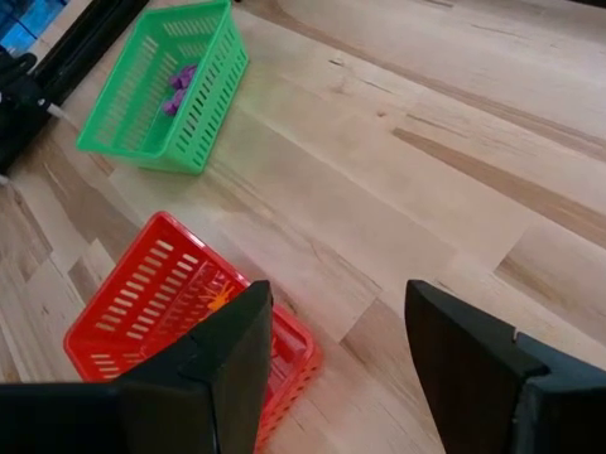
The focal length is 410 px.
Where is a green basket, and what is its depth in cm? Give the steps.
Location: (184, 35)
Edges: (118, 60), (229, 105)
Span in pixels = √((229 - 118)² + (105 - 60)²) = 120 px
True span ≈ 11.2 cm
Depth = focal length × true span / span in pixels = 410 × 11.2 / 120 = 38.3 cm
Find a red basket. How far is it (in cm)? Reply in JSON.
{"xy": [169, 284], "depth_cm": 30.5}
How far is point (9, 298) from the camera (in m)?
0.408
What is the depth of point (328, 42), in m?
0.354
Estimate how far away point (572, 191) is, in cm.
23.0
